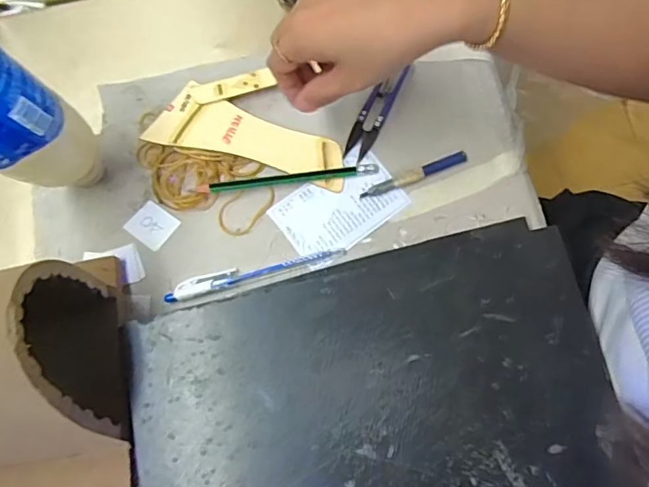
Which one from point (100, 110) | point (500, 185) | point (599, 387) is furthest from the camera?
point (100, 110)

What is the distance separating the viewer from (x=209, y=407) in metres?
0.344

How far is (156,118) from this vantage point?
44.1 centimetres

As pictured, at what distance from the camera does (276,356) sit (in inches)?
13.71

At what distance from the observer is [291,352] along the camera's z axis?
0.348 metres

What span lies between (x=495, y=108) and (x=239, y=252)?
23.9cm

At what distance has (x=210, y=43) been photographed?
467 millimetres

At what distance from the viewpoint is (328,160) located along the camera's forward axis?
0.426 metres

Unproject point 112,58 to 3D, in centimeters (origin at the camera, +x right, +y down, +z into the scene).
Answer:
(-18.5, -16.1, 46.7)

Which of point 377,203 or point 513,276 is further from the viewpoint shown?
point 377,203

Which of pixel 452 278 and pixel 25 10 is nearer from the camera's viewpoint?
pixel 452 278

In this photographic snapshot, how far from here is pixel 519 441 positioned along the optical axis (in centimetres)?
32.8

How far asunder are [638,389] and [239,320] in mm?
249

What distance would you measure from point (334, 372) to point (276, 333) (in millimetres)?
46

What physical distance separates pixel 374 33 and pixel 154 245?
0.770ft

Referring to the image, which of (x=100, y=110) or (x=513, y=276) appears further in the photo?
(x=100, y=110)

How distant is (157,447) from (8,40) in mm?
377

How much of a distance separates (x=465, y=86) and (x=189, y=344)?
296 mm

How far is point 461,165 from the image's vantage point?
1.363 ft

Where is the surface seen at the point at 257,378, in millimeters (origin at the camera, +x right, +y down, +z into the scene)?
(-43, 87, 345)

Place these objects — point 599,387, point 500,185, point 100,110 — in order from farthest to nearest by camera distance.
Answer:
point 100,110 → point 500,185 → point 599,387

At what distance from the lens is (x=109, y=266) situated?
405 millimetres

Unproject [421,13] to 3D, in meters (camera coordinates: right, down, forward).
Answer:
(0.054, -0.128, 0.291)
